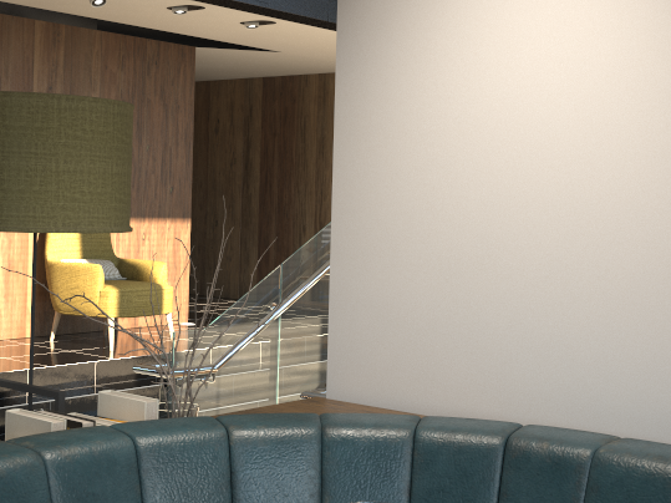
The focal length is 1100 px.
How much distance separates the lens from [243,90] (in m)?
13.5

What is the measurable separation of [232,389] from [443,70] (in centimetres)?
396

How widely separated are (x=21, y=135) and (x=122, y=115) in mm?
241

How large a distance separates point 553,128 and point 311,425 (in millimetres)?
731

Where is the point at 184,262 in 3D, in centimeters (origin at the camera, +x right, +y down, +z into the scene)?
(-145, 10, 1087)

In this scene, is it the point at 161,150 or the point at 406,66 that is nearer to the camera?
the point at 406,66

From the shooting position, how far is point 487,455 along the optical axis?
1.98 metres

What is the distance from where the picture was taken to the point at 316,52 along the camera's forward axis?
35.8 ft

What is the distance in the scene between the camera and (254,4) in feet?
27.1

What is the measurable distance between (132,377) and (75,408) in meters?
0.76

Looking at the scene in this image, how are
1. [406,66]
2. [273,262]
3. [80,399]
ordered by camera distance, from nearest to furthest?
[406,66]
[80,399]
[273,262]

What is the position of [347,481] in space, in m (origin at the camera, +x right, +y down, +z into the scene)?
(0.02, 0.41, 2.02)

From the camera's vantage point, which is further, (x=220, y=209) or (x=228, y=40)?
(x=220, y=209)

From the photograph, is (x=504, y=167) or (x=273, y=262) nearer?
(x=504, y=167)

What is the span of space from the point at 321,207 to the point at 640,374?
35.2ft

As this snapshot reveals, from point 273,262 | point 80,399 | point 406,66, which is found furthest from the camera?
point 273,262

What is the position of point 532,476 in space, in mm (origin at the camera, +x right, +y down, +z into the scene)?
(344, 393, 1928)

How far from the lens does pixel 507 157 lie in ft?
7.21

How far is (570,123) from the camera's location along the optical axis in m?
2.10

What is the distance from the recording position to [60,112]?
2416 mm

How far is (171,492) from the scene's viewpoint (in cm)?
194

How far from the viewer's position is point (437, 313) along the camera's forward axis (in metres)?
2.32

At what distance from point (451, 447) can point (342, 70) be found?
92 centimetres
